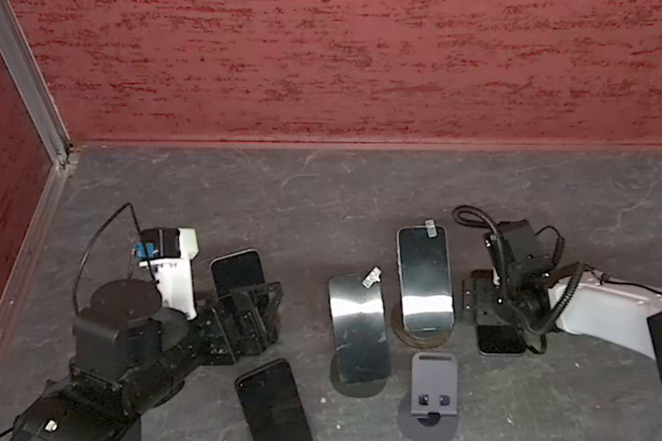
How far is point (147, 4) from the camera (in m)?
1.03
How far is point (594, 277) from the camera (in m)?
0.68
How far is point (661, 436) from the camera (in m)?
0.90
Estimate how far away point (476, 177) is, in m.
1.20
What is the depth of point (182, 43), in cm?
108.6
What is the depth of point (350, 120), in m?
1.22
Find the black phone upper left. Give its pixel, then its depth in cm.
(232, 275), 91.2 cm
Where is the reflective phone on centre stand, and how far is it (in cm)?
(361, 366), 88.5 cm
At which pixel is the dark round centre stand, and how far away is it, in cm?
(362, 390), 92.4 cm
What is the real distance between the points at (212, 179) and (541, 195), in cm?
58.8
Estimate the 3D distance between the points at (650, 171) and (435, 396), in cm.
64.1
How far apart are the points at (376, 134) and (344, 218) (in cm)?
20.8
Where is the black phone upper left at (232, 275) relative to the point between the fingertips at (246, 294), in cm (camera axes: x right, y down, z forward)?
-4.5, -0.5, 17.1
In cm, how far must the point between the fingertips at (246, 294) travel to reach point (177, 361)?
14.3
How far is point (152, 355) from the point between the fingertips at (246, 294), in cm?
18.7
